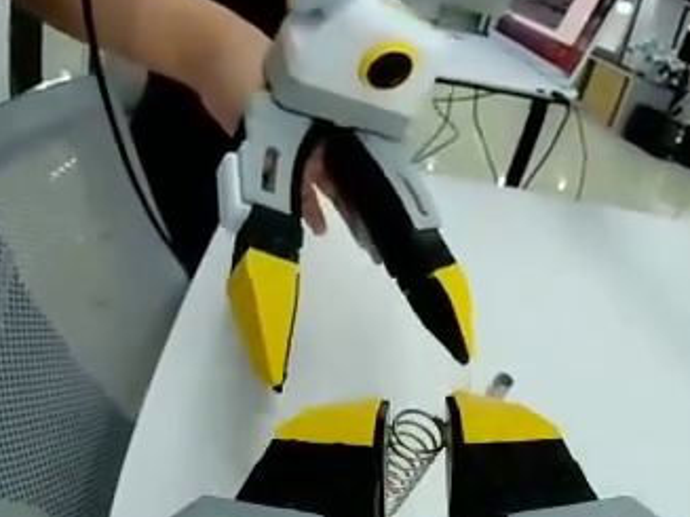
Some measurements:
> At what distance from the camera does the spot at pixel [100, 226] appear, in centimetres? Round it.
26
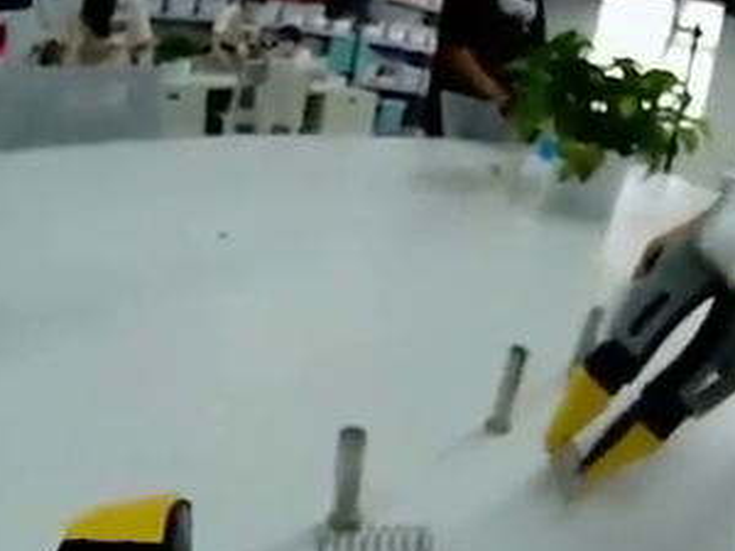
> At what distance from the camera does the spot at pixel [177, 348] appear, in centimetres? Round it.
35
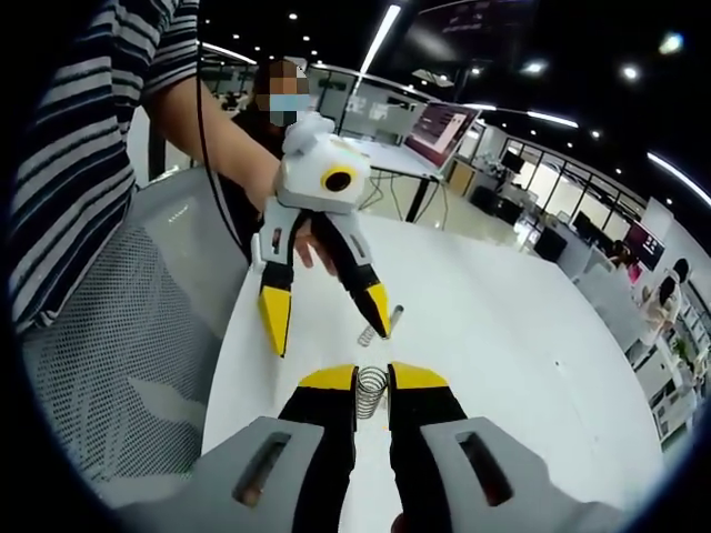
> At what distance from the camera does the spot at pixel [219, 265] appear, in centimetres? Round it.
28
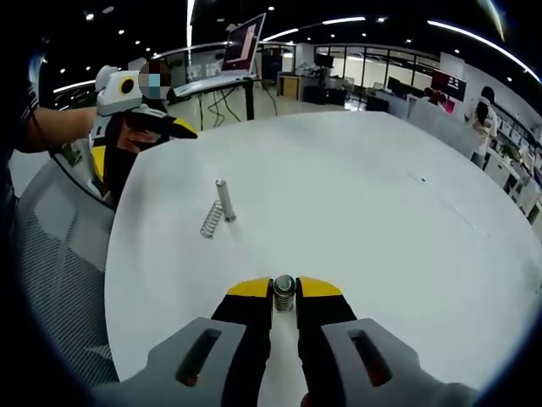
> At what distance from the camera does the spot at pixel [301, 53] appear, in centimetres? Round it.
433
